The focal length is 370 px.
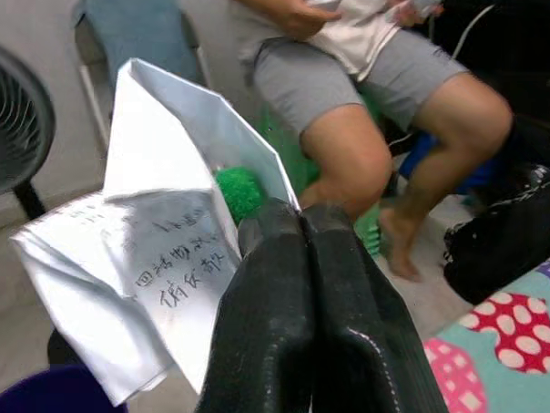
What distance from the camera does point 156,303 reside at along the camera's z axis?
0.109 m

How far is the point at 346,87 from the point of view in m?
0.699

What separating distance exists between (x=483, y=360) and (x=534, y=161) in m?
0.786

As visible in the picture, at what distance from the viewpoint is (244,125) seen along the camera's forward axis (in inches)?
4.51

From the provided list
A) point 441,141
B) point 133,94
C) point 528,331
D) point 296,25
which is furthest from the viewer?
point 441,141

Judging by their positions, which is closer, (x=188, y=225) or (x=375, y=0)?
(x=188, y=225)

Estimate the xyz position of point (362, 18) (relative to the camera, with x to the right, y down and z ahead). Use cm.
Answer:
(18.5, -39.7, 78.5)

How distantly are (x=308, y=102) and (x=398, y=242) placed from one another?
1.681 feet

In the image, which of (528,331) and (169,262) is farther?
(528,331)

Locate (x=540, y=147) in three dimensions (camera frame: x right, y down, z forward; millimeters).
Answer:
(682, -152, 969)

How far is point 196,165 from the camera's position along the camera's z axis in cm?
10.0

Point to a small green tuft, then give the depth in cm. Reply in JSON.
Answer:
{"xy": [239, 191], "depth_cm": 11.6}

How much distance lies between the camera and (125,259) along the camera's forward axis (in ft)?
0.355

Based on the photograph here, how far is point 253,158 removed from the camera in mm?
117

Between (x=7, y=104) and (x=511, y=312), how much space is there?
0.747 metres

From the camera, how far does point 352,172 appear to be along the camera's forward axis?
0.645 meters

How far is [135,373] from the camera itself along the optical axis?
0.345 ft

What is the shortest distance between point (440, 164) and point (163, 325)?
83.2 centimetres
